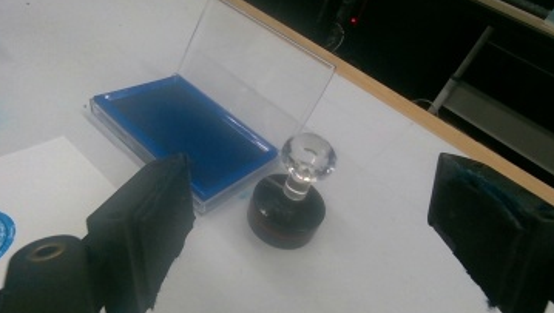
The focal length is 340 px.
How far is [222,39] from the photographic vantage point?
30.1cm

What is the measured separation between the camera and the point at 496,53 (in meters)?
1.40

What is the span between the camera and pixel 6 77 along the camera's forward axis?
28.2cm

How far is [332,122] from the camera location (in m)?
0.37

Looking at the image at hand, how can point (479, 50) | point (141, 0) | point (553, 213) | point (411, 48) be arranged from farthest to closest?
point (411, 48) → point (479, 50) → point (141, 0) → point (553, 213)

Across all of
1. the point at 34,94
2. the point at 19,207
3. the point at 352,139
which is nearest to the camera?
the point at 19,207

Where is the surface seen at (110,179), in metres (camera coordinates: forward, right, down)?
(0.234, -0.115, 0.016)

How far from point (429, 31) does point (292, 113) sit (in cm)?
162.5

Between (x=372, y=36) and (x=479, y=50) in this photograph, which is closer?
(x=479, y=50)

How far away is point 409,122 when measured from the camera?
1.370ft

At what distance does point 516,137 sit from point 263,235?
64.19 inches

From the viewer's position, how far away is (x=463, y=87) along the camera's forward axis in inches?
60.16

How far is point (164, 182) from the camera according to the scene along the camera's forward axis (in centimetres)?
8.1

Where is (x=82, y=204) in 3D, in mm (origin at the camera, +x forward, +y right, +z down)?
(213, -123, 30)

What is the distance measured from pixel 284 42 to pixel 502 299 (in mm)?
246

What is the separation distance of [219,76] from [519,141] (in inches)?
62.83

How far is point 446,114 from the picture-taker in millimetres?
1653

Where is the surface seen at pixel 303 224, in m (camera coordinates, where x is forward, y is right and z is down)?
(0.221, 0.018, 0.045)

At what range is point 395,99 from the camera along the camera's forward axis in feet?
1.66

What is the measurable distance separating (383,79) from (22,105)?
73.67 inches

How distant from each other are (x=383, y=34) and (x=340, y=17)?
0.26 meters

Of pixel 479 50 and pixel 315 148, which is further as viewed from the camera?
pixel 479 50

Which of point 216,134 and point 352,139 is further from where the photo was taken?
point 352,139
